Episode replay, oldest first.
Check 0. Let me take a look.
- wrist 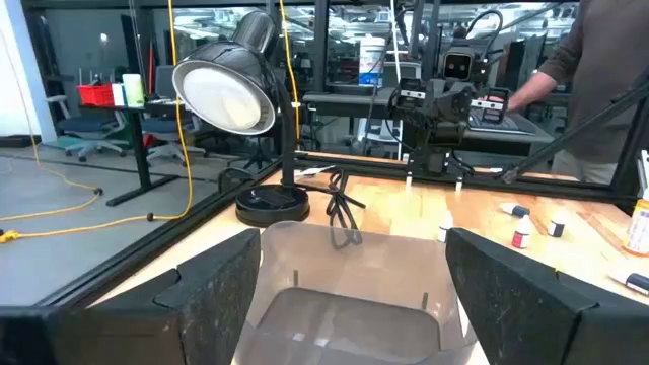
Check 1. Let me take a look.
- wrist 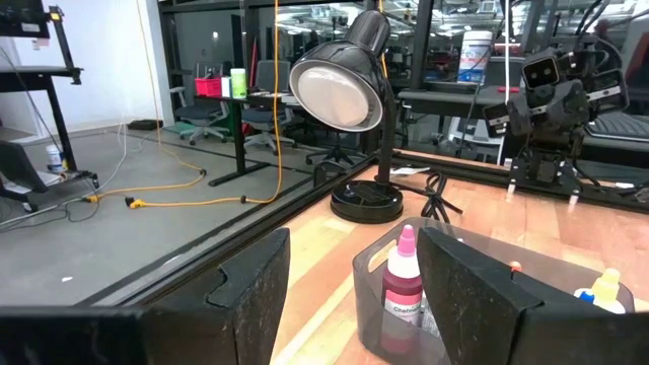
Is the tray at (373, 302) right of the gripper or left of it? Right.
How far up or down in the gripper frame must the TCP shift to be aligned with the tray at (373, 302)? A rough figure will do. 120 mm down.
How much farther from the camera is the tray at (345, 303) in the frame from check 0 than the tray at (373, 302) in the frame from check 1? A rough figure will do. 98 mm.
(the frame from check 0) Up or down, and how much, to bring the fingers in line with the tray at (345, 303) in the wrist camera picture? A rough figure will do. 188 mm down.
